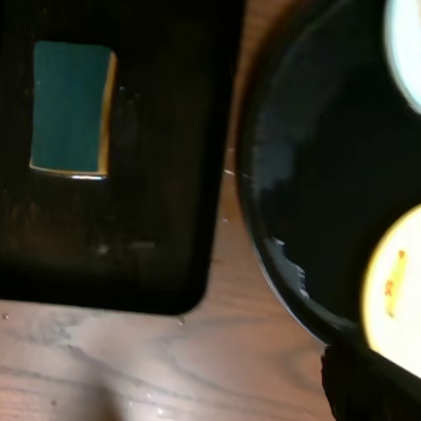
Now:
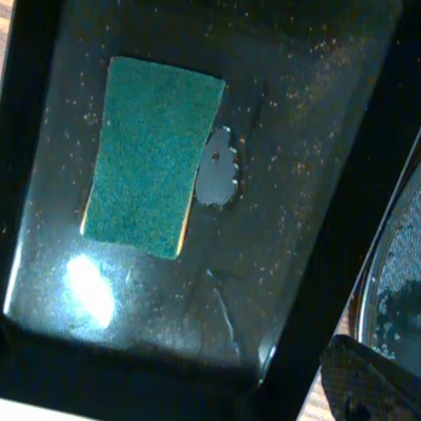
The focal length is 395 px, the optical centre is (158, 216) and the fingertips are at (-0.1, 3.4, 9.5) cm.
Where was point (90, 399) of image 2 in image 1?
[62, 299]
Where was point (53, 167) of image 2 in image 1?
[6, 132]
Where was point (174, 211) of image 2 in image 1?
[92, 139]
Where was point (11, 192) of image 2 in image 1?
out of view
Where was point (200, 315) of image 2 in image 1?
[131, 230]
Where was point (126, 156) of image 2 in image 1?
[53, 106]
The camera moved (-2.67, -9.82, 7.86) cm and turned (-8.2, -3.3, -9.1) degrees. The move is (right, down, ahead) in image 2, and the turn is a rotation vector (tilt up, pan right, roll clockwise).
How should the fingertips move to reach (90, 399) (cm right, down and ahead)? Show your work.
Same point in image 1: (62, 299)
Lens distortion: small
Corrected for the turn = (62, 299) rotated by (8.2, 3.3, 9.1) degrees = (80, 227)
Disparity in y = 227 - 399 = -172 px
Pixels from centre = 227 - 216 = 11 px
Depth = (focal length · move down - pixels from centre · move ahead) / disparity = (395 · (-9.82) - 11 · 7.86) / (-172) = (-3878.9 - 86.46) / (-172) = -3965.36 / (-172) = 23.1 cm
Right of the camera = (x - centre x) · depth / focal length = (90 - 158) · 23.1 / 395 = -4.0 cm
Down from the camera = (y - centre y) · depth / focal length = (399 - 216) · 23.1 / 395 = 10.7 cm
Offset = (right, down, depth) - fingertips = (-4.0, 10.7, 23.1) - (-0.1, 3.4, 9.5) = (-3.9, 7.3, 13.6) cm
Would the fingertips close on that exact spot? no
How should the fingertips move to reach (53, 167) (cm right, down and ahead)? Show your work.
Same point in image 1: (6, 132)
Lens distortion: small
Corrected for the turn = (6, 132) rotated by (8.2, 3.3, 9.1) degrees = (45, 51)
Disparity in y = 51 - 167 = -116 px
Pixels from centre = 51 - 216 = -165 px
Depth = (focal length · move down - pixels from centre · move ahead) / disparity = (395 · (-9.82) - (-165) · 7.86) / (-116) = (-3878.9 - (-1296.9)) / (-116) = -2582 / (-116) = 22.3 cm
Right of the camera = (x - centre x) · depth / focal length = (53 - 158) · 22.3 / 395 = -5.9 cm
Down from the camera = (y - centre y) · depth / focal length = (167 - 216) · 22.3 / 395 = -2.8 cm
Offset = (right, down, depth) - fingertips = (-5.9, -2.8, 22.3) - (-0.1, 3.4, 9.5) = (-5.8, -6.2, 12.8) cm
Would the fingertips close on that exact spot? no
